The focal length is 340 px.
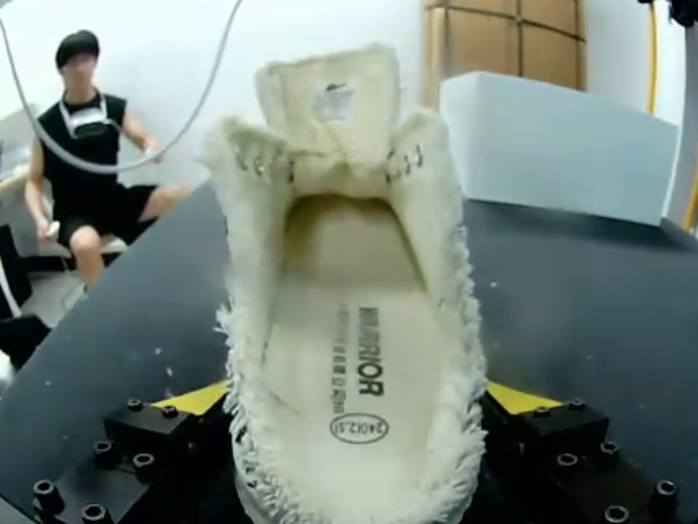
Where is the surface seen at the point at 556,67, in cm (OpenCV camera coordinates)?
(95.5, -90.6, 120.4)

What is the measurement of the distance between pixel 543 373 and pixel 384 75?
164 millimetres

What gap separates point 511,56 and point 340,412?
162.1cm

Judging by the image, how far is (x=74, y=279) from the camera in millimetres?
1587

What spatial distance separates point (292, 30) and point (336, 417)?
1615mm

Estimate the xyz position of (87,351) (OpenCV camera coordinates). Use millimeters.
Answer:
(-145, 49, 147)

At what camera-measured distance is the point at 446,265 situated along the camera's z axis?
9.6cm

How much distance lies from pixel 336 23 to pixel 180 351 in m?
1.559

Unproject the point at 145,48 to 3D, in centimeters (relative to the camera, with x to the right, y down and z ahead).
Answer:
(-103.3, -107.9, 127.8)

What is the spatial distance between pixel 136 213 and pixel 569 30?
2.081 meters

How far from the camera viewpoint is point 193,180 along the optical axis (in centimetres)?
162.5

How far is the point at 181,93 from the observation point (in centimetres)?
141.3

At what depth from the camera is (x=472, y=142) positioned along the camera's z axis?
339 millimetres

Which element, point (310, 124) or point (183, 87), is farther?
point (183, 87)

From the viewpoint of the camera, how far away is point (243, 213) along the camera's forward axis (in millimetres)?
107

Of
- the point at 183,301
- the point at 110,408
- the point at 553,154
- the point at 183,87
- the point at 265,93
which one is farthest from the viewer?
the point at 183,87

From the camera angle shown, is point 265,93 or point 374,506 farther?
point 265,93

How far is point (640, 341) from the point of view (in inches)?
5.79

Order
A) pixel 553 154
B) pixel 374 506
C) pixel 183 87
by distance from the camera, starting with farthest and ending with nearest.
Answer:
pixel 183 87
pixel 553 154
pixel 374 506

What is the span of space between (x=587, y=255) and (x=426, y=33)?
4.588 ft

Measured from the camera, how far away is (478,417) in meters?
0.076

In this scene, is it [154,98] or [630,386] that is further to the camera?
[154,98]

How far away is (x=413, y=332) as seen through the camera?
132mm
